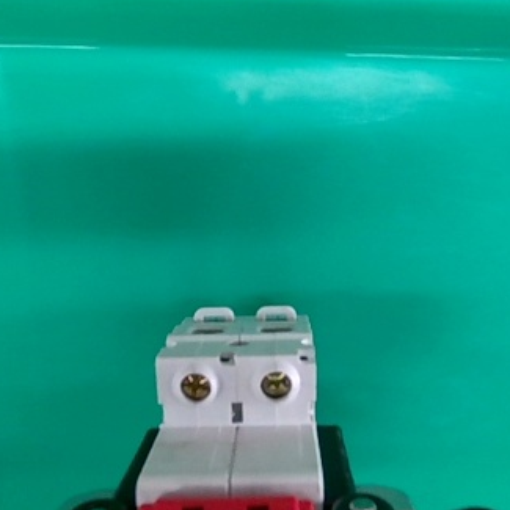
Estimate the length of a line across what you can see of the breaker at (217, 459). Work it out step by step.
Actual size ≈ 3.6 cm
Opposite edges: (146, 459), (319, 459)
Apparent size = 319 − 146 = 173 px
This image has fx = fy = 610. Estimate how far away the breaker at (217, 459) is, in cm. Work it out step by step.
Distance = focal length × actual size / apparent size = 610 × 3.6 / 173 = 12.7 cm
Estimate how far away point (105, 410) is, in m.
0.197
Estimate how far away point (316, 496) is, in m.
0.119
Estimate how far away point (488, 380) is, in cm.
19.4
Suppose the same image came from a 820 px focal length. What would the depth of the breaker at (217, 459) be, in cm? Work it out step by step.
Distance = focal length × actual size / apparent size = 820 × 3.6 / 173 = 17.1 cm
